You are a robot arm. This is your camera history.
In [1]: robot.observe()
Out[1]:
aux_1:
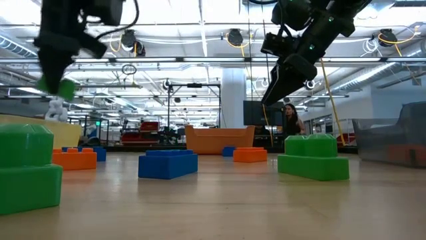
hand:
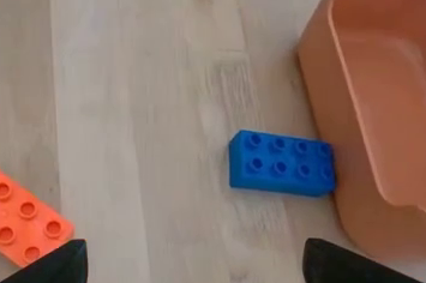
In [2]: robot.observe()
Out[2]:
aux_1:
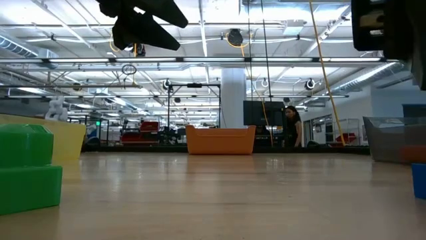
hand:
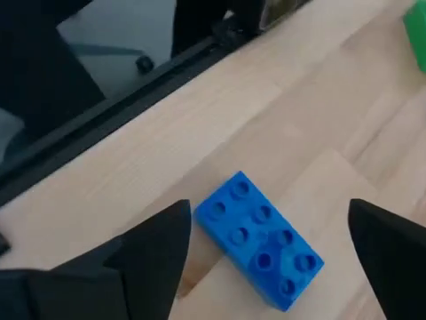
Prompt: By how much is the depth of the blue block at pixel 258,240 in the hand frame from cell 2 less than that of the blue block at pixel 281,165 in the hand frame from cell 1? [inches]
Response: 3.8 inches

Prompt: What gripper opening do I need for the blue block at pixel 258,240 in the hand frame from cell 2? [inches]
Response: ~1.3 inches

